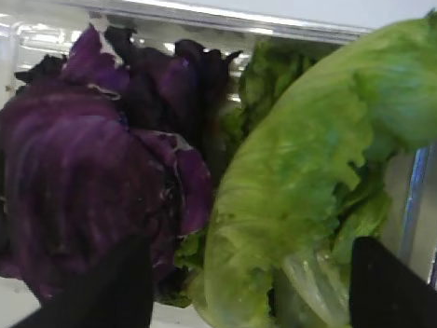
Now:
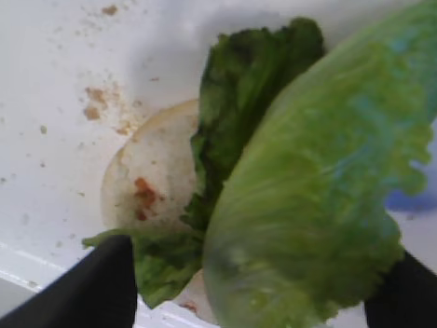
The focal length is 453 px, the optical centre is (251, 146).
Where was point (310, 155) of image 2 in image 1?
moved
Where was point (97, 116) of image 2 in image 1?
out of view
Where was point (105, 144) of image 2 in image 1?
out of view
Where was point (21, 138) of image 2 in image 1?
out of view
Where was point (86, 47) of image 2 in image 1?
out of view
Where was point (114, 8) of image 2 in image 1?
out of view
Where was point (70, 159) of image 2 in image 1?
out of view
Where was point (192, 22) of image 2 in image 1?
out of view
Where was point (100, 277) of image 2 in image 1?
on the gripper
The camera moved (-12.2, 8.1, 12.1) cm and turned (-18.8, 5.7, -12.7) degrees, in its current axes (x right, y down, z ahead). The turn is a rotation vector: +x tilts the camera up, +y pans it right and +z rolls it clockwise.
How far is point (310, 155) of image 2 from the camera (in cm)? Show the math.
Same point in image 1: it moved, so can't triangulate
Depth by eye ≈ 10.4 cm
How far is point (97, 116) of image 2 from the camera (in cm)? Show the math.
Same point in image 1: out of view, so can't triangulate
Depth by eye ≈ 15.4 cm
